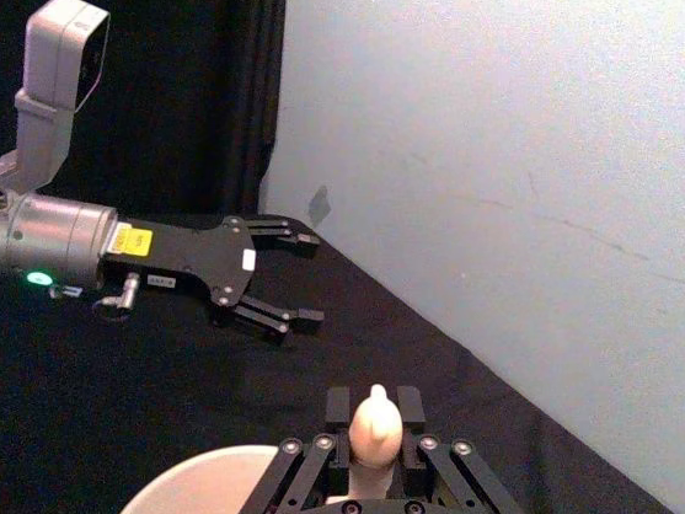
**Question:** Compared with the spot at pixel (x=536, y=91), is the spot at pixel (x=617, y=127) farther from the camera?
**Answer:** No

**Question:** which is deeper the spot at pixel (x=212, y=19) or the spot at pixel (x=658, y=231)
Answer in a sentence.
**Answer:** When the spot at pixel (x=212, y=19) and the spot at pixel (x=658, y=231) are compared by camera distance, the farther is the spot at pixel (x=212, y=19).

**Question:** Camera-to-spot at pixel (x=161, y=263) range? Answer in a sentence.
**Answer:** The estimated depth of the spot at pixel (x=161, y=263) from the camera is 319 millimeters.

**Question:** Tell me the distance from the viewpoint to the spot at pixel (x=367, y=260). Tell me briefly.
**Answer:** The depth of the spot at pixel (x=367, y=260) is 714 millimeters.

